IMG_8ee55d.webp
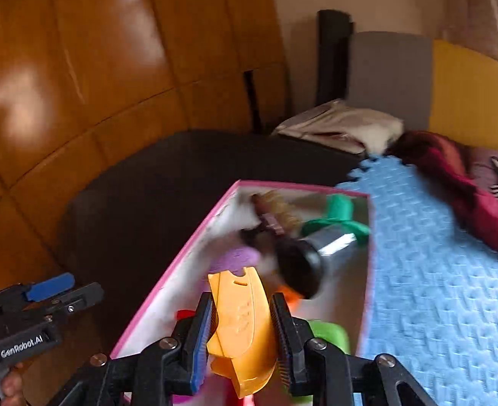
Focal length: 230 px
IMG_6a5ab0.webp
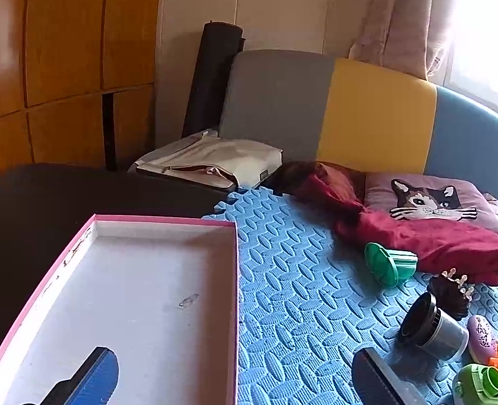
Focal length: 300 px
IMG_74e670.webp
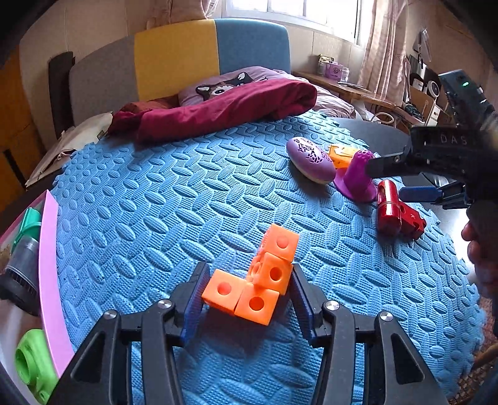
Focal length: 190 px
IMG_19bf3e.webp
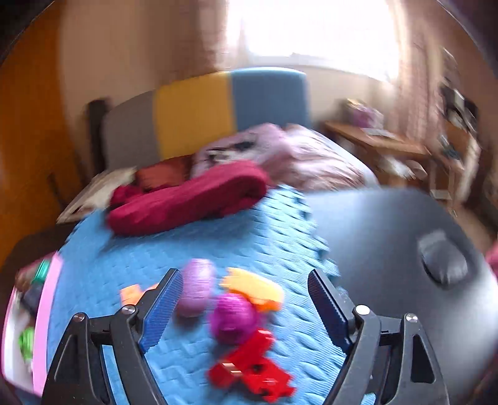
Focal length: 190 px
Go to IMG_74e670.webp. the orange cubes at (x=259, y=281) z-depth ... 9.9 cm
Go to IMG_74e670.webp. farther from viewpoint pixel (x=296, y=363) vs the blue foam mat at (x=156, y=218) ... The blue foam mat at (x=156, y=218)
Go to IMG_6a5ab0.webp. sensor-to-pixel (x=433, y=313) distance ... 22.5 cm
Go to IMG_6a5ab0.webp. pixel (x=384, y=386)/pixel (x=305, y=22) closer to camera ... Pixel (x=384, y=386)
